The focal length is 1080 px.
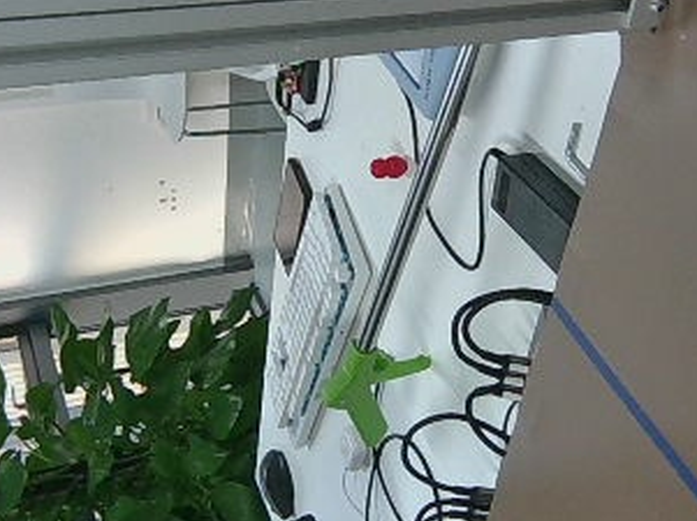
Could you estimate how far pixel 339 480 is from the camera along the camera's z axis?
4.543 feet

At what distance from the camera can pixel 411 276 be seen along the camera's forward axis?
107.6 centimetres

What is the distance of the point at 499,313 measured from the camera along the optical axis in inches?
34.98

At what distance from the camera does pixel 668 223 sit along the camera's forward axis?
1.857ft

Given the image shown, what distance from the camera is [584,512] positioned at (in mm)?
694

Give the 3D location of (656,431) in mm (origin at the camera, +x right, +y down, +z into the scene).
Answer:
(173, 96, 607)

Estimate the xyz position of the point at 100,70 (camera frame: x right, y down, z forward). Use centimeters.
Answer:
(-10.0, -7.7, 43.5)

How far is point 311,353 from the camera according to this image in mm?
1316

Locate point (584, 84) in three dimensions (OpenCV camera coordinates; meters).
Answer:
(0.163, -0.122, 0.743)

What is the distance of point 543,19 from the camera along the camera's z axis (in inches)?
19.85

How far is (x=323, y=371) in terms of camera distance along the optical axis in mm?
1341

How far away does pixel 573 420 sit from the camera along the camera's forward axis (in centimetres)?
68.7
